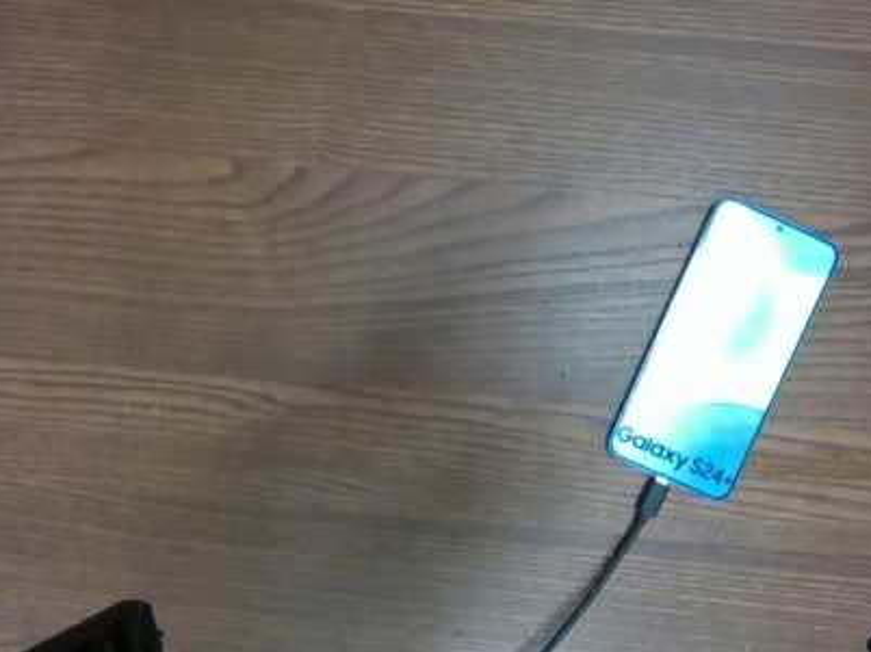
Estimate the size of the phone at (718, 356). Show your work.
True size ~ 15.7 cm
Endpoints: (663, 477), (782, 219)
Apparent size = sqrt((782 - 663)**2 + (477 - 219)**2) = 284 px
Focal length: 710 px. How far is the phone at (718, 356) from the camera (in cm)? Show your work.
Distance from the camera = focal length * true size / apparent size = 710 * 15.7 / 284 = 39.2 cm
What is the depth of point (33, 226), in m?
0.395
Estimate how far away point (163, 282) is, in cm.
39.7
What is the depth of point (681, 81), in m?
0.392
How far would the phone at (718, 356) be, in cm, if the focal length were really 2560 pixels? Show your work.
Distance from the camera = focal length * true size / apparent size = 2560 * 15.7 / 284 = 141.5 cm
